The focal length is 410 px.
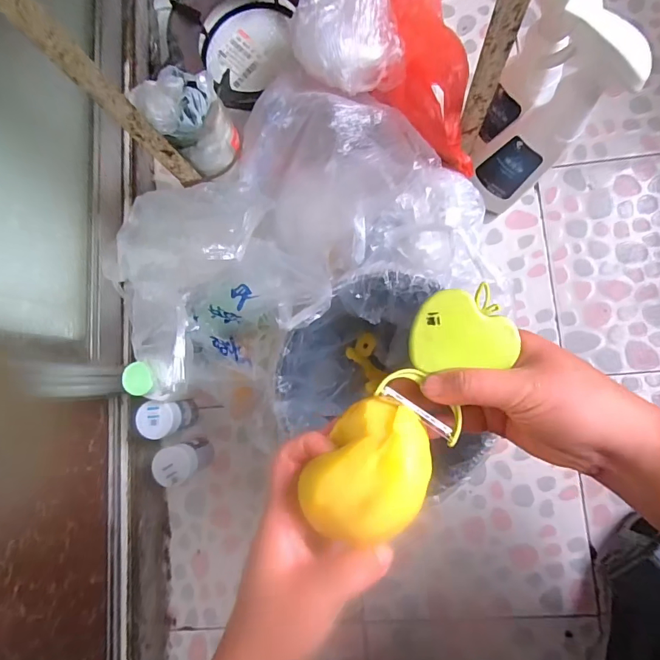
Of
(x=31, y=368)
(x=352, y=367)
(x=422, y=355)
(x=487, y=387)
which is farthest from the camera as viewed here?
(x=352, y=367)

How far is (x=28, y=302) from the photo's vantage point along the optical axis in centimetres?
44.5

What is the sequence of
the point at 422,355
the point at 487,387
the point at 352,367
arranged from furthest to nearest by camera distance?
the point at 352,367
the point at 422,355
the point at 487,387

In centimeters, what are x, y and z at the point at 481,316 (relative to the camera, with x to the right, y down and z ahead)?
(9.0, -0.8, 24.6)

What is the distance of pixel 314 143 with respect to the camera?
0.51 metres

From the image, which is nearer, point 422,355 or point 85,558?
point 422,355

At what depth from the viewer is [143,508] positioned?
591 mm

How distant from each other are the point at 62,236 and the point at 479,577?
69.9 cm

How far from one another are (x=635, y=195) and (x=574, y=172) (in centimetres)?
8.9

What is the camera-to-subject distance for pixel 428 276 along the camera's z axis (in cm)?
39.6

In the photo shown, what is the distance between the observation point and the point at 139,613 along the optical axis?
567mm

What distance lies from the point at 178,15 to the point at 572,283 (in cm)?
72.2

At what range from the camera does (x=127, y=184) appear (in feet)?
2.08

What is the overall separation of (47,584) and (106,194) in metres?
0.57

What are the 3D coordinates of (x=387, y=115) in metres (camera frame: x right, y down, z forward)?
(0.070, -0.260, 0.500)

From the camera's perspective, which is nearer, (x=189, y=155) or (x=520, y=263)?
(x=189, y=155)

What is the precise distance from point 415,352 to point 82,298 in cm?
45.9

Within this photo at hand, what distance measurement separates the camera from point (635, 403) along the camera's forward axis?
0.703ft

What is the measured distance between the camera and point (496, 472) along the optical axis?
57.7 centimetres

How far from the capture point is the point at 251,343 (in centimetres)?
46.4

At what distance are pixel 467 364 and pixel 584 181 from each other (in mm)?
533

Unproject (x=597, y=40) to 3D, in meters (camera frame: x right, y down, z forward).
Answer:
(0.227, -0.246, 0.350)

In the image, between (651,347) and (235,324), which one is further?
(651,347)
